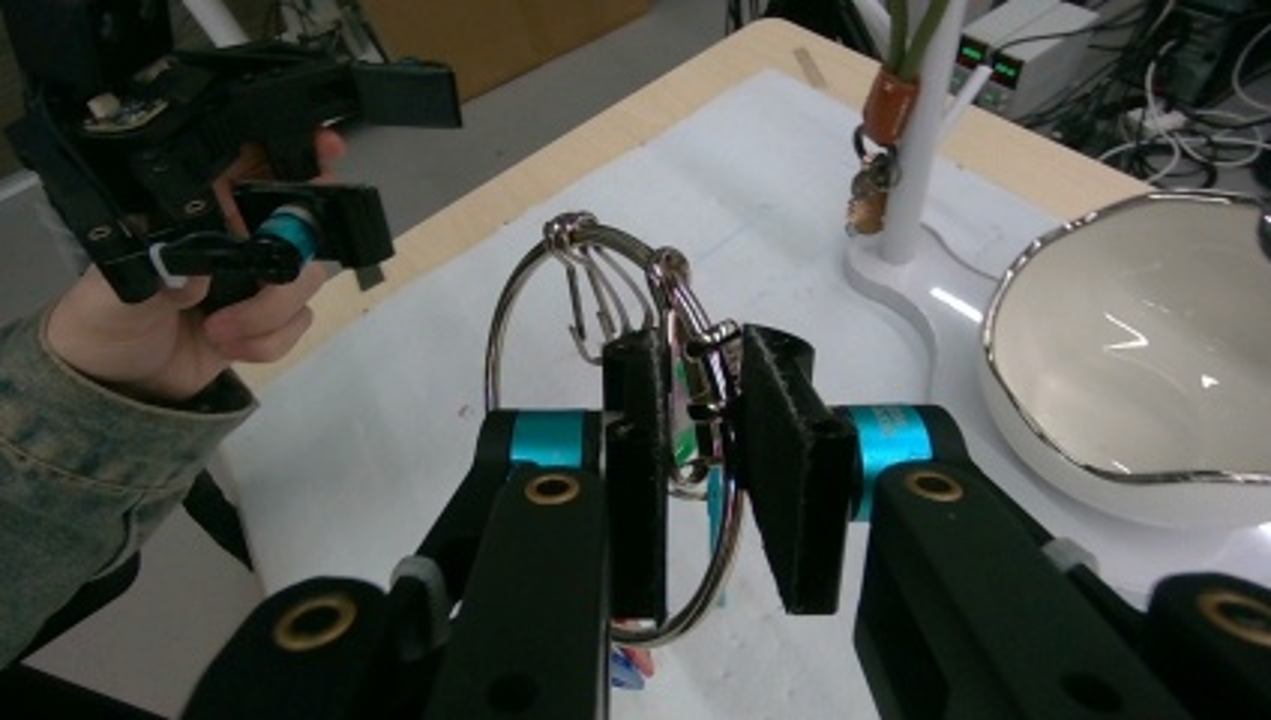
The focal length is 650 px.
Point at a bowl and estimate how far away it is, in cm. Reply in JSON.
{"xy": [1128, 319], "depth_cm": 30.4}
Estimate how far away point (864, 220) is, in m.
0.372
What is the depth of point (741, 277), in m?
0.420
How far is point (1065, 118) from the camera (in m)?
1.288
